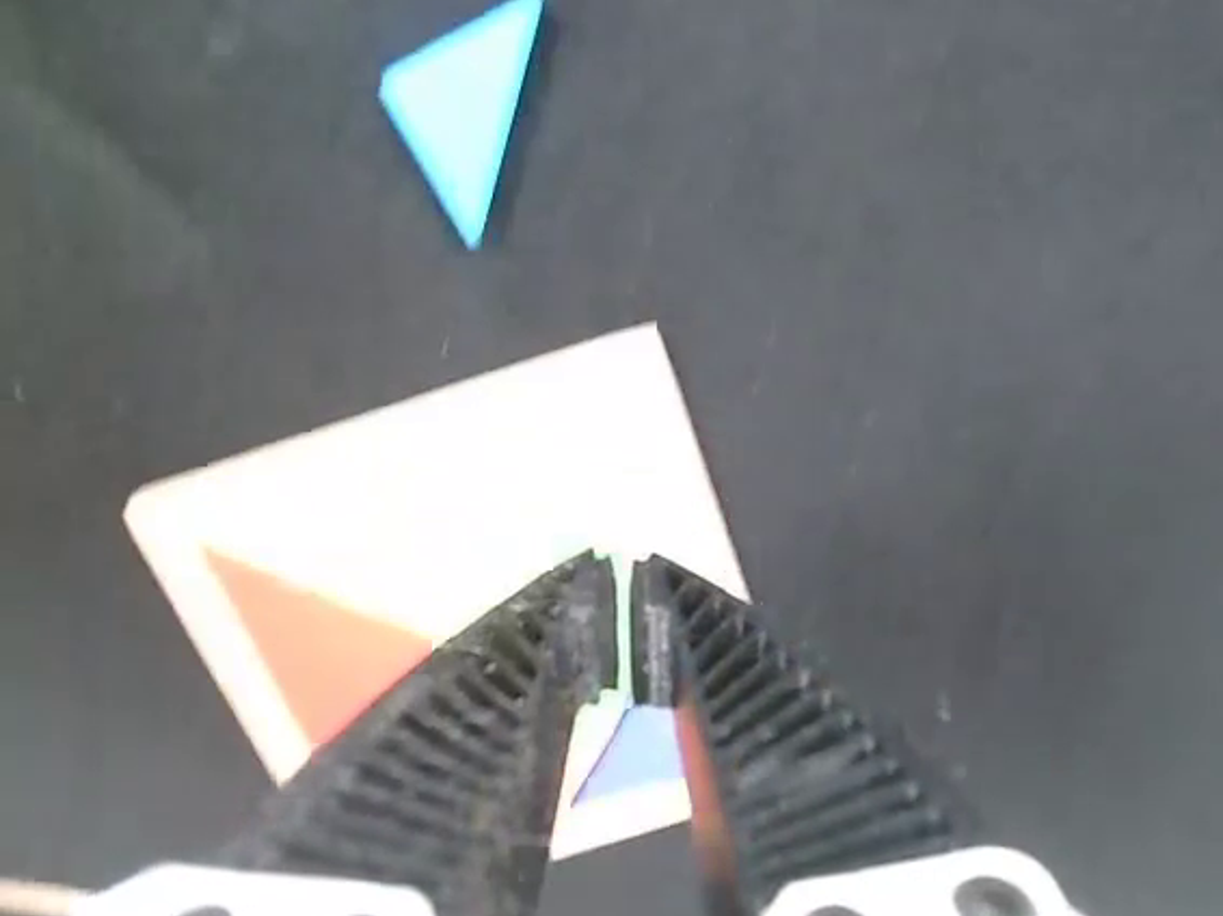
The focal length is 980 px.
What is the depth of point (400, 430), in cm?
22.3
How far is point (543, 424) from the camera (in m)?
0.226
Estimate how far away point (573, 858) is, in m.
0.269
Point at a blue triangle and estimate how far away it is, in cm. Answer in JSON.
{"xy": [465, 106], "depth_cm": 20.4}
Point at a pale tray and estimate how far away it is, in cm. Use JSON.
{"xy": [500, 469], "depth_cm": 22.9}
